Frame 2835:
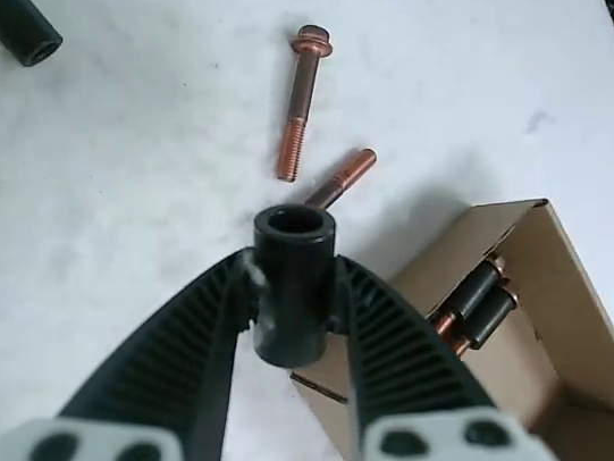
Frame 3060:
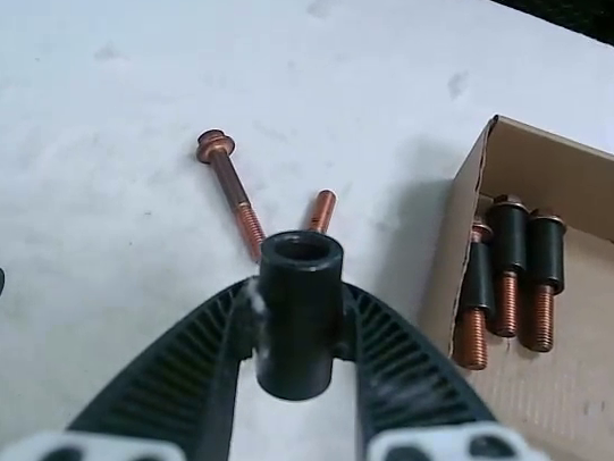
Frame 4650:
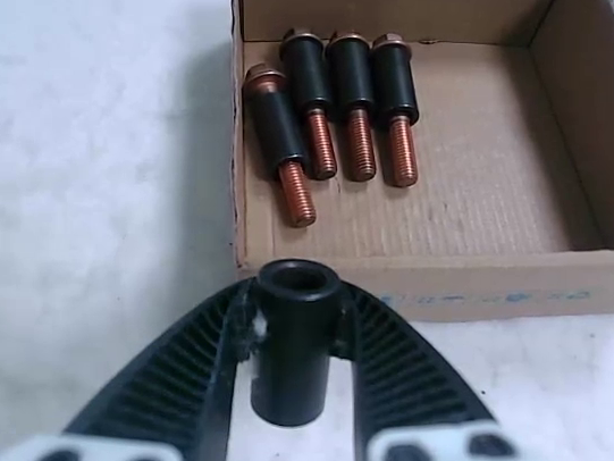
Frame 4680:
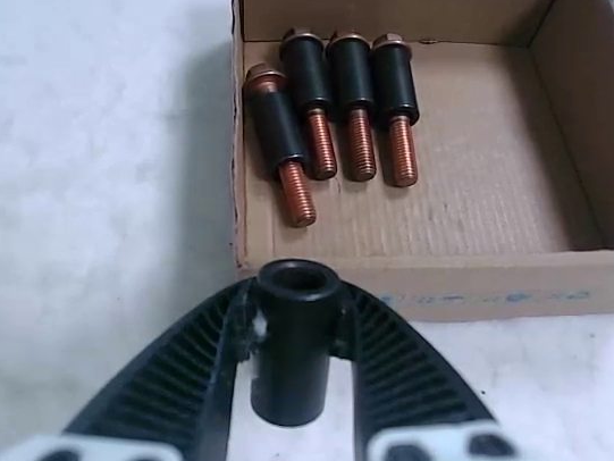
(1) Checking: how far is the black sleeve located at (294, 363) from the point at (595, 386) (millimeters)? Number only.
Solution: 122
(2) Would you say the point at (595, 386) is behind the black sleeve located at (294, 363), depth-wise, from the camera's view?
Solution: Yep.
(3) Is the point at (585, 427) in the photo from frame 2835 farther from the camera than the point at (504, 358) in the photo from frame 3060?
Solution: Yep.
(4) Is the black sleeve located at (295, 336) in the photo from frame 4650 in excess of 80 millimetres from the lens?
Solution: Yep.
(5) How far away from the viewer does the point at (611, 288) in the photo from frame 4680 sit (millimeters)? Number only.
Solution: 169
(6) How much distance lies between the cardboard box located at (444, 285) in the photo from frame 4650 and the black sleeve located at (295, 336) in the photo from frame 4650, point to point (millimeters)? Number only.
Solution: 59
